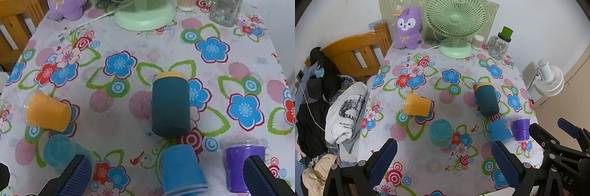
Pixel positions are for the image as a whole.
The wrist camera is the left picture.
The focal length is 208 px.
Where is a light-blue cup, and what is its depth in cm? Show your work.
Location: (183, 173)
Edges: (161, 174), (203, 171)
Size in pixels = √((203 − 161)² + (174 − 171)²) = 42 px
Actual size ≈ 6.0 cm
Distance = focal length × actual size ÷ size in pixels = 208 × 6.0 ÷ 42 = 29.7 cm
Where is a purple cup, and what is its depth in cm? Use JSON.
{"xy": [235, 167], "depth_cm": 29.3}
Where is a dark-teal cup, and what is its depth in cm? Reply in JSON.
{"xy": [171, 106], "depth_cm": 34.1}
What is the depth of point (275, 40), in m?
0.73
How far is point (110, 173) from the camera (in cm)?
33.2
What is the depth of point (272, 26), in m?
0.67
